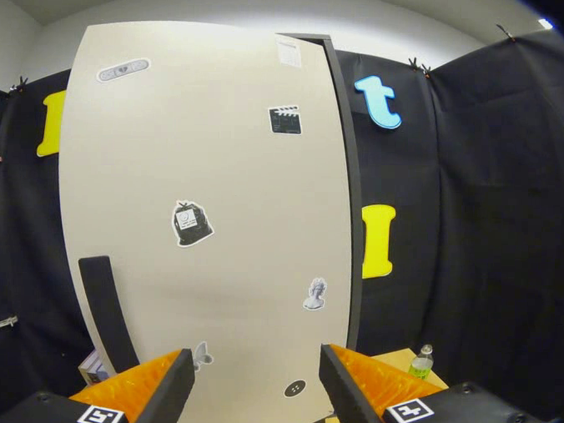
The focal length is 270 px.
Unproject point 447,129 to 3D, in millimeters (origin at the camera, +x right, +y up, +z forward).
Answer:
(695, 404, 945)

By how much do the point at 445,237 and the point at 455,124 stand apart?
0.527m

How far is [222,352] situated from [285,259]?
16.2cm

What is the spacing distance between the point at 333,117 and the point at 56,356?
120.2cm

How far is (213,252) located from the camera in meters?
0.294

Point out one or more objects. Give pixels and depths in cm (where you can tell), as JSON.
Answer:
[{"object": "shoe cabinet", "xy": [214, 259], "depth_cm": 29.4}, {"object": "dark vertical handle", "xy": [104, 313]}, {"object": "small green-capped bottle", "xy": [421, 361], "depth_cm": 53.7}]

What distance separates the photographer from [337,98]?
382mm

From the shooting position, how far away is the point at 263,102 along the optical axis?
1.064 feet

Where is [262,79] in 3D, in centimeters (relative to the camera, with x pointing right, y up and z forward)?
(-2.1, 20.2, 32.5)

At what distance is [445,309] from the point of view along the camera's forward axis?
930 millimetres

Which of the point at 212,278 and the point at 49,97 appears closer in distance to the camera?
the point at 212,278

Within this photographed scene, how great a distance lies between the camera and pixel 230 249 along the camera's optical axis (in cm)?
30.3

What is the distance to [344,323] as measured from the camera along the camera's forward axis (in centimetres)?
39.4

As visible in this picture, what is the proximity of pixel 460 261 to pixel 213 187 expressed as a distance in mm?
1045

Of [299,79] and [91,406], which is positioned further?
[299,79]

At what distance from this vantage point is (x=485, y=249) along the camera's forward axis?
0.799 metres

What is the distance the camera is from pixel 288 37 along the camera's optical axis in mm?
348

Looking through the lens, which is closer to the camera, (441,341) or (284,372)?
(284,372)
